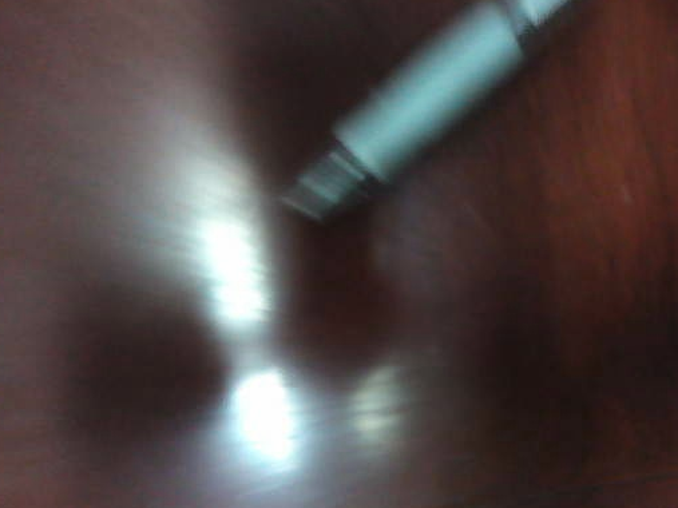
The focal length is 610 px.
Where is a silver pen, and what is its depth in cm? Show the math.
Position in the image: (483, 48)
Opposite edges: (409, 60), (460, 118)
Apparent size = sqrt((460 - 409)^2 + (118 - 60)^2) = 77 px
Real size ≈ 1.6 cm
Distance = focal length * real size / apparent size = 610 * 1.6 / 77 = 12.7 cm
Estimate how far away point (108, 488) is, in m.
0.14
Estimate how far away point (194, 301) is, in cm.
13.2
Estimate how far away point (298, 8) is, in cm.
12.3
